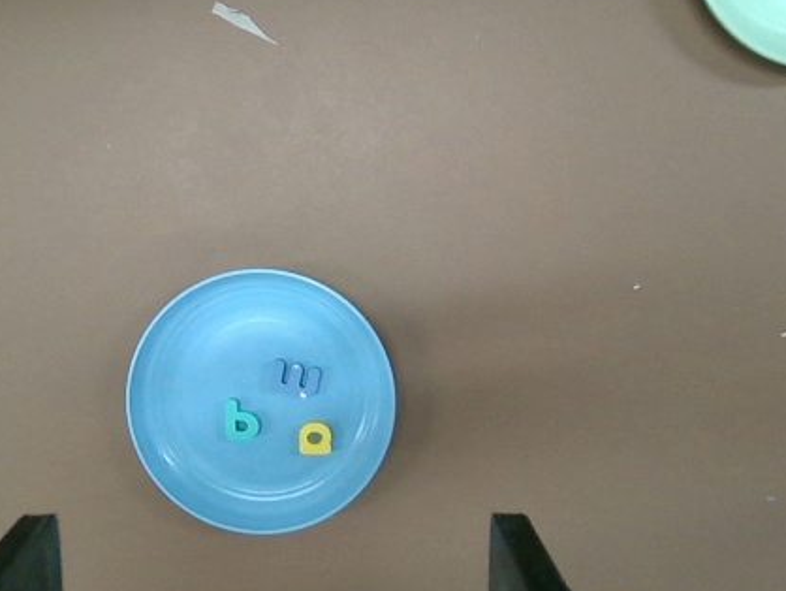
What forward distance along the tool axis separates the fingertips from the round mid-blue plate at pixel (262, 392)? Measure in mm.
~383 mm

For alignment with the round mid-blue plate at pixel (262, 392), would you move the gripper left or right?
left

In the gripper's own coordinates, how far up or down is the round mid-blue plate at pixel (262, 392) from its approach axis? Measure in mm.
down 76 mm

